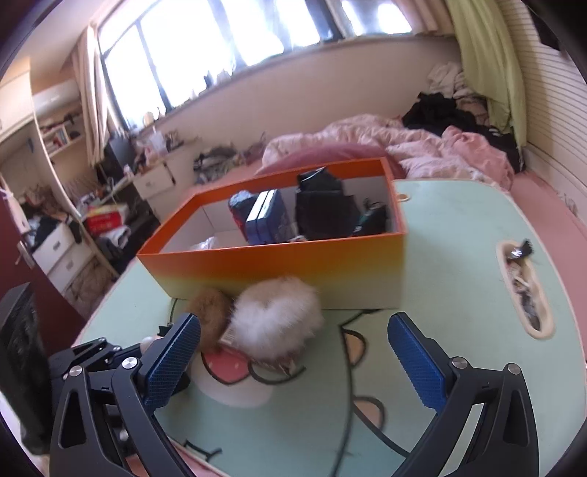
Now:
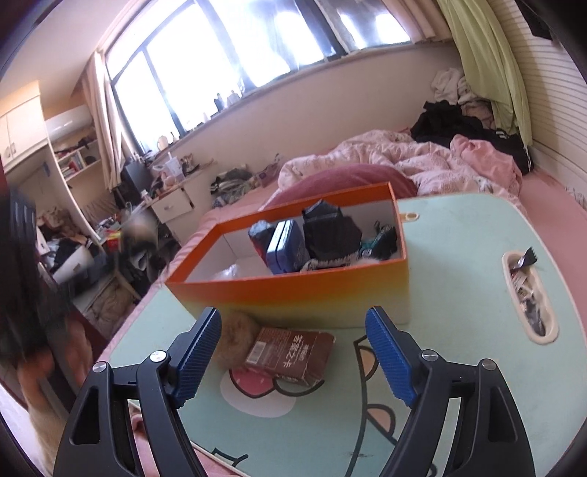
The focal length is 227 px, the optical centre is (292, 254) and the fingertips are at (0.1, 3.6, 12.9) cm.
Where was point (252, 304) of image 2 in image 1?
[227, 279]
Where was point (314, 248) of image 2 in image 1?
[303, 223]
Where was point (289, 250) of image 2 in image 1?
[271, 221]
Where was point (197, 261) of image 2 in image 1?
[173, 232]
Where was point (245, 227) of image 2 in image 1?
[226, 198]
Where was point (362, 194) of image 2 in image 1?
[353, 168]
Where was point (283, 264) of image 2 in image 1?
[263, 235]
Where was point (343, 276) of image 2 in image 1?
[329, 249]
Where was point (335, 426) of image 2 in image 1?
[317, 420]
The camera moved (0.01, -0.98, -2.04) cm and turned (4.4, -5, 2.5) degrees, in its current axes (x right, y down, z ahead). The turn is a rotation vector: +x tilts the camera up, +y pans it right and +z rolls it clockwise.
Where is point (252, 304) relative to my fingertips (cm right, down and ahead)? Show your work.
Match in image 1: (227, 279)
Lens distortion: small
With the camera's turn undone = (227, 279) rotated by (-4.4, 5, -2.5) degrees = (249, 299)
Shift in y = 299 - 304 = -5 px, too small to triangulate
Depth by eye: about 20.4 cm
Right of the camera = (x - centre x) * depth / focal length = (252 - 292) * 20.4 / 227 = -3.6 cm
Down from the camera = (y - centre y) * depth / focal length = (304 - 254) * 20.4 / 227 = 4.5 cm
Offset = (right, down, depth) - fingertips = (-3.6, 4.5, 20.4) - (0.1, 3.6, 12.9) = (-3.7, 0.9, 7.5) cm
Between the fingers? no
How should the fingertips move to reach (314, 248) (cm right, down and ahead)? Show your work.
Match in image 1: (303, 223)
Lens distortion: small
With the camera's turn undone = (303, 223) rotated by (-4.4, 5, -2.5) degrees = (322, 240)
Shift in x = 322 - 314 = 8 px, too small to triangulate
Depth by eye: about 21.6 cm
Right of the camera = (x - centre x) * depth / focal length = (314 - 292) * 21.6 / 227 = 2.1 cm
Down from the camera = (y - centre y) * depth / focal length = (248 - 254) * 21.6 / 227 = -0.6 cm
Offset = (right, down, depth) - fingertips = (2.1, -0.6, 21.6) - (0.1, 3.6, 12.9) = (2.0, -4.2, 8.7) cm
Between the fingers? no
